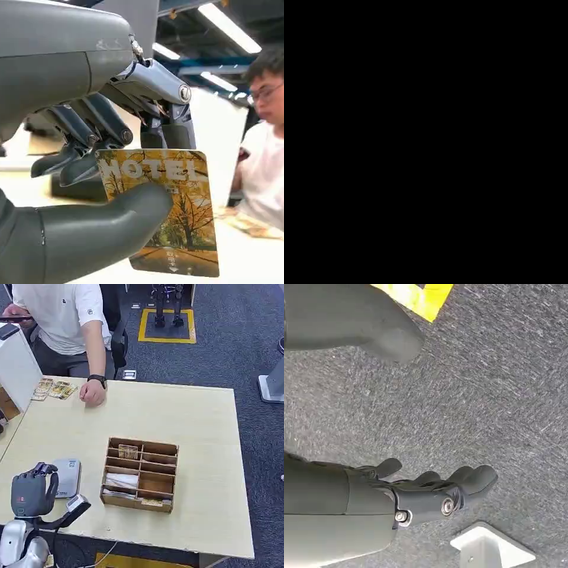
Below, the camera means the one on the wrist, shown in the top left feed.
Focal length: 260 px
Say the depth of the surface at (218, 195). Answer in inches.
23.1 inches, roughly.
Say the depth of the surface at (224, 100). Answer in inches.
20.9 inches, roughly.
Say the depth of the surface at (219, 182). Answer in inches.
22.8 inches, roughly.
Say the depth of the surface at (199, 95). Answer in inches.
19.0 inches, roughly.
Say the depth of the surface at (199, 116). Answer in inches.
19.5 inches, roughly.
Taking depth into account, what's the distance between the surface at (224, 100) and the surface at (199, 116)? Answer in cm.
The distance is about 8.1 centimetres.
